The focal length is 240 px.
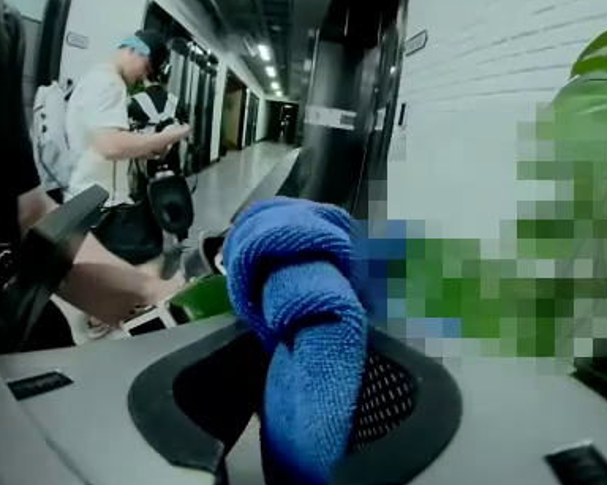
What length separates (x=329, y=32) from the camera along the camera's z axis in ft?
8.035

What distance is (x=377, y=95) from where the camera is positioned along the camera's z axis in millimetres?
2234

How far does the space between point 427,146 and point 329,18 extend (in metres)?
3.009

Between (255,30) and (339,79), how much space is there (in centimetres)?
236.6

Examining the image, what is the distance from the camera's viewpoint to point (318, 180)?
3.360 metres

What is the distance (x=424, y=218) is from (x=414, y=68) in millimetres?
932

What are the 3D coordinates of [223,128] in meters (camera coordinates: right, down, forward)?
(-1.591, -2.185, 4.165)

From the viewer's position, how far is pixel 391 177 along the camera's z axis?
1.555m

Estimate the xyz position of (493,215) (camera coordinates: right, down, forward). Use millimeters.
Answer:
(678, -65, 722)

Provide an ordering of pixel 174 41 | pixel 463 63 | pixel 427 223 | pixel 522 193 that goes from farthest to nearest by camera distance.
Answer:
pixel 174 41 > pixel 427 223 > pixel 463 63 > pixel 522 193

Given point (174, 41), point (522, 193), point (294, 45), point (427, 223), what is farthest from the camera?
point (294, 45)

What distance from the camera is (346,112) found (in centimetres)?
291.7

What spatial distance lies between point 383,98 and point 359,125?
942 mm

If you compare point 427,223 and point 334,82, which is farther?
point 334,82

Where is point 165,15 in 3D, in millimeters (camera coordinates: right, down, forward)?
(-1878, -2888, 1956)

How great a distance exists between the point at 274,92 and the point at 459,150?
4.096 meters

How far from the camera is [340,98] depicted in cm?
283.8

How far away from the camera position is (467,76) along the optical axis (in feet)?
2.455

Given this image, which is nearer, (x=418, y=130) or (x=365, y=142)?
(x=418, y=130)

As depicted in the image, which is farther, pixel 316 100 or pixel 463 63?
pixel 316 100

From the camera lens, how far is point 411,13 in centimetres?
103.8

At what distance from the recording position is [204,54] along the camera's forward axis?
127.98 inches

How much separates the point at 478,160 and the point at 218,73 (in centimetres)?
469.5
